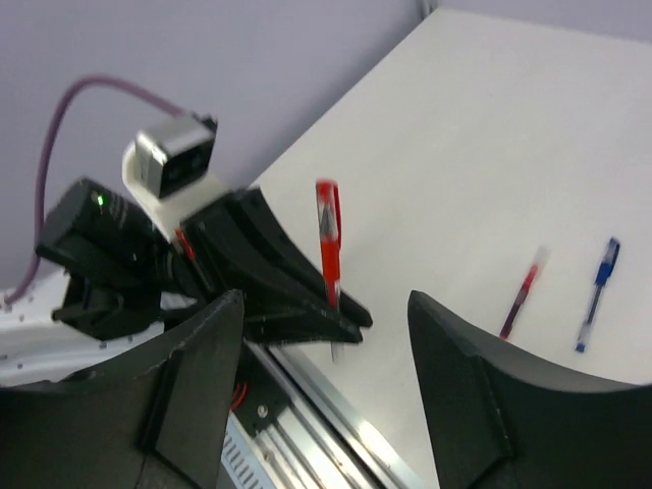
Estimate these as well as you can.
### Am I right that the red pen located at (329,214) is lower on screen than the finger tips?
No.

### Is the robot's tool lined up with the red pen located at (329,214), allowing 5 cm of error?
Yes.

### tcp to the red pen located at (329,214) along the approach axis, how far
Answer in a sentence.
The approach-axis offset between the TCP and the red pen located at (329,214) is 6.8 cm.

